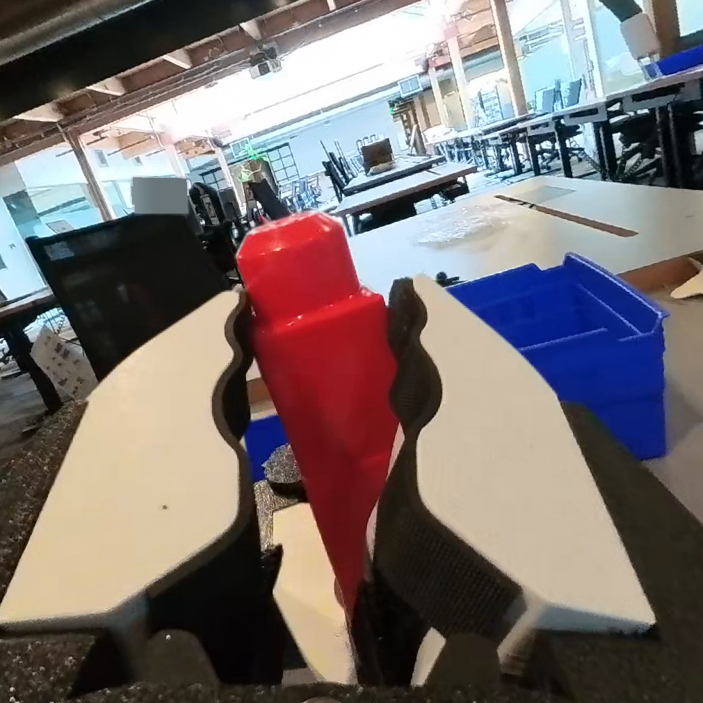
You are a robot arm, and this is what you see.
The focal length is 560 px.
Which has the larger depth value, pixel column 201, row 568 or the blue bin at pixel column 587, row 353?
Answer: The blue bin at pixel column 587, row 353.
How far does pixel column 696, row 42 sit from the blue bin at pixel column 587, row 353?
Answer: 467.2 cm.
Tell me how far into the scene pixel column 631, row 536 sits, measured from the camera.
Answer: 7.2 cm.
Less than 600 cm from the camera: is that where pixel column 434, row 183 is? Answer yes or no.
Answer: Yes.
